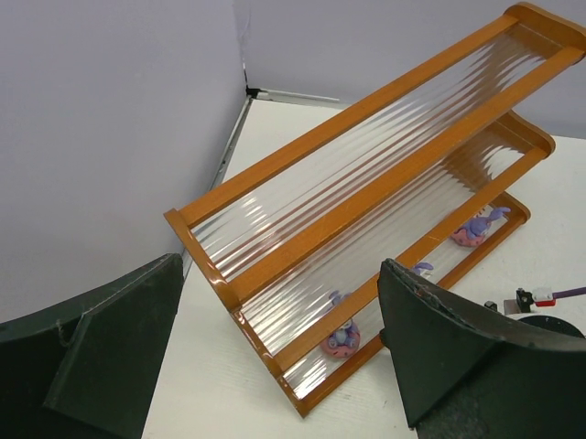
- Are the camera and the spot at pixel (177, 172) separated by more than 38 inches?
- No.
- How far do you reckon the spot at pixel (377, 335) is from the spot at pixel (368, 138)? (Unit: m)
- They're about 0.308 metres apart.
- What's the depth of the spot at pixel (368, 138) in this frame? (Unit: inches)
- The spot at pixel (368, 138) sits about 14.3 inches away.
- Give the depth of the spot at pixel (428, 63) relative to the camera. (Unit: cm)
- 40.5 centimetres, roughly.
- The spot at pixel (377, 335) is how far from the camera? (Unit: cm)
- Roughly 53.3 centimetres from the viewpoint.
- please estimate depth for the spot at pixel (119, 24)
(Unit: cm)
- Estimated at 39.2 centimetres.
